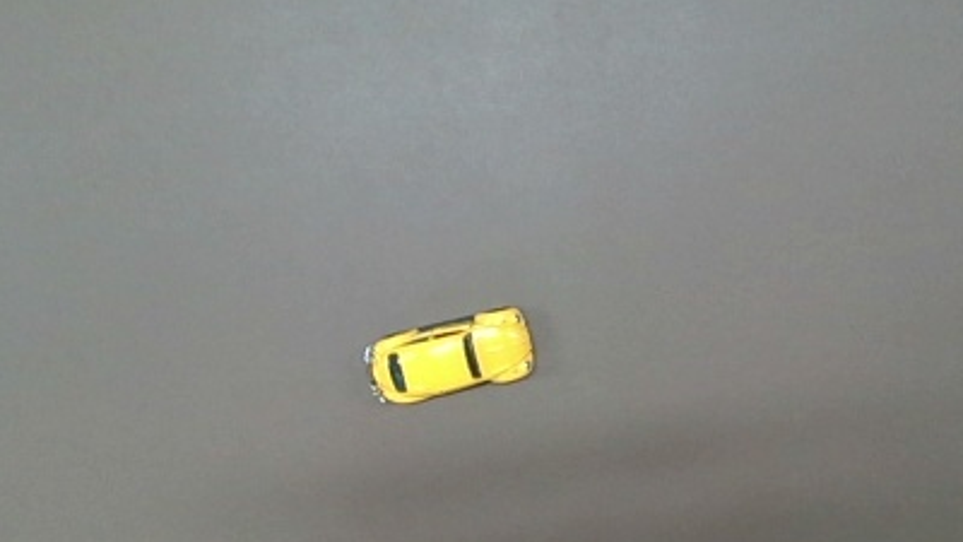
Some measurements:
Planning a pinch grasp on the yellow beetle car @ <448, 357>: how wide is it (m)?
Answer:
Looks like 0.045 meters.
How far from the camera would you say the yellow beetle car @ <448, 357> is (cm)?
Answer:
59.6 centimeters, roughly.
